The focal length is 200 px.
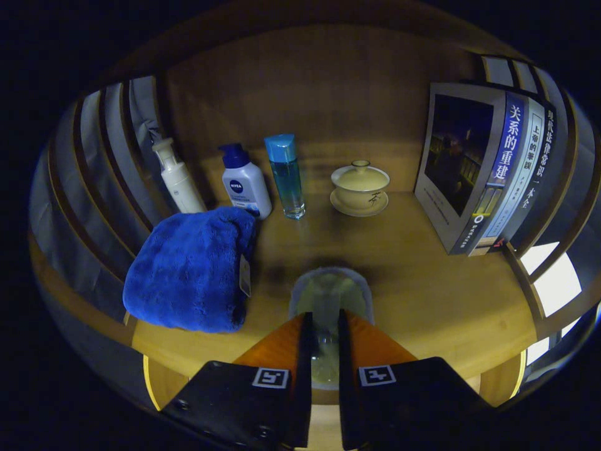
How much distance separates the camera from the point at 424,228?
26.6cm

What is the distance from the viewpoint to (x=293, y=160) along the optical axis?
252 millimetres

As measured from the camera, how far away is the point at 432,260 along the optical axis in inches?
8.60

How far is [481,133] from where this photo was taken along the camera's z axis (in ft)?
0.399

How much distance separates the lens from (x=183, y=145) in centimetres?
31.2

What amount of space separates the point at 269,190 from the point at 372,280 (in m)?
0.241

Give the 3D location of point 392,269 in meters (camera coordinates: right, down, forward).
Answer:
(0.109, 0.060, 0.221)

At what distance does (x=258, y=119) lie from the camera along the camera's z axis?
27.9 cm

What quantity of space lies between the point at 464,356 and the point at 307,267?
0.223 metres

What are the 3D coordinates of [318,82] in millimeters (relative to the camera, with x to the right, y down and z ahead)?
(18, -238, 225)

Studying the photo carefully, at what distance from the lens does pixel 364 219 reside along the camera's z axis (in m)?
0.301

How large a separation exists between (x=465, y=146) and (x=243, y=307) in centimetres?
32.3

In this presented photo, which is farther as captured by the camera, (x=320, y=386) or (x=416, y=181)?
(x=416, y=181)

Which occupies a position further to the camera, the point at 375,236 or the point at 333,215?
the point at 333,215

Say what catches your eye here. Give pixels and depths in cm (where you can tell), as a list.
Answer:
- clear glass [330,294]
- lotion bottle [244,182]: 27.8 cm
- white pump bottle [178,177]: 27.5 cm
- lidded teacup [360,186]: 25.9 cm
- blue bottle [285,176]: 26.7 cm
- wooden countertop [419,282]: 19.9 cm

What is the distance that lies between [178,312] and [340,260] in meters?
0.196

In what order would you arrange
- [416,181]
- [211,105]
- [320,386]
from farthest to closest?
[416,181], [211,105], [320,386]

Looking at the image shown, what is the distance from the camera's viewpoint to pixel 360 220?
0.301m
